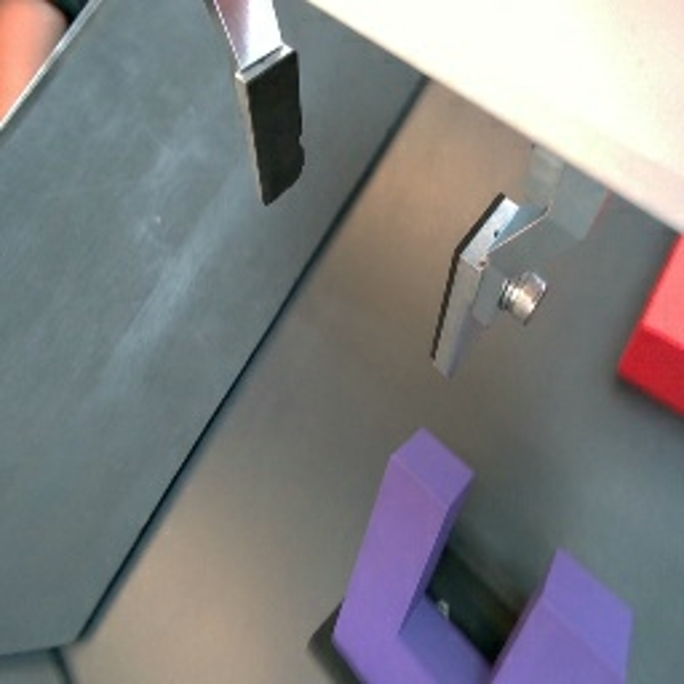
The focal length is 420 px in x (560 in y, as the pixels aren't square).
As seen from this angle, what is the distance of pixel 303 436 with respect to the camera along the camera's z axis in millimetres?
306

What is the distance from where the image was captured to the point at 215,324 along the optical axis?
325mm

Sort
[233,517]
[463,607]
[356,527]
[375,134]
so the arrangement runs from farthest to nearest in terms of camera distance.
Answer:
[375,134] > [233,517] > [356,527] > [463,607]

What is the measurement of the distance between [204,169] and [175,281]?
2.71 inches

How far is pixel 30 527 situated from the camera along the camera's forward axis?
0.29 m

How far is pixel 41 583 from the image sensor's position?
296 millimetres

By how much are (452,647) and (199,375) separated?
8.78 inches

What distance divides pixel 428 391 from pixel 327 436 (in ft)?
0.25

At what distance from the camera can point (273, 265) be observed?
13.28 inches

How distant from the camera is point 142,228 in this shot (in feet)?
1.01

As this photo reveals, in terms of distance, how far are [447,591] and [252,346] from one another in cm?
19.5

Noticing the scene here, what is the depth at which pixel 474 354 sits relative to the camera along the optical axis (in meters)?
0.28

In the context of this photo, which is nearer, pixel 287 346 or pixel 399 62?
pixel 287 346

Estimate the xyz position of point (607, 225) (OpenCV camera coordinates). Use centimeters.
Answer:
(18.8, -6.0, 28.3)

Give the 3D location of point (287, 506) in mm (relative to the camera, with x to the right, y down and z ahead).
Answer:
(-33, 87, 293)

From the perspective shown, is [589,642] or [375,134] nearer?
[589,642]

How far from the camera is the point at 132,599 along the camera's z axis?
30.8 centimetres

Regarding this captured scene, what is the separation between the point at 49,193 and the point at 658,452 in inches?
16.14

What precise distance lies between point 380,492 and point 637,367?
0.525ft

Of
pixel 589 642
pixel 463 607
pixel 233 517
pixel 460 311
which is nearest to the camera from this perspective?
pixel 460 311

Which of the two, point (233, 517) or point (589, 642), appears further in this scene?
point (233, 517)

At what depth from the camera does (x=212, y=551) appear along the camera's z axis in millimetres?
300

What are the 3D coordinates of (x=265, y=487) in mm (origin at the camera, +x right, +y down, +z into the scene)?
(-50, 80, 303)
